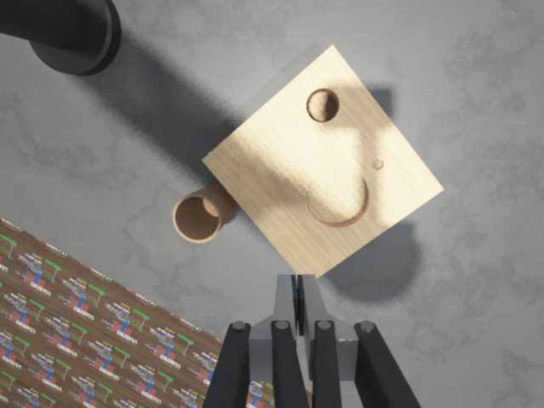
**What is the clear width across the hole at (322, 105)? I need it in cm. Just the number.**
2.7

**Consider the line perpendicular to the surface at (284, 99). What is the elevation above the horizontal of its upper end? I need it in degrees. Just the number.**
90

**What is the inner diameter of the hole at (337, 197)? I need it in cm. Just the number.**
5.3

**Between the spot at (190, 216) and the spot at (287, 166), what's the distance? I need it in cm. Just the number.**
10.8

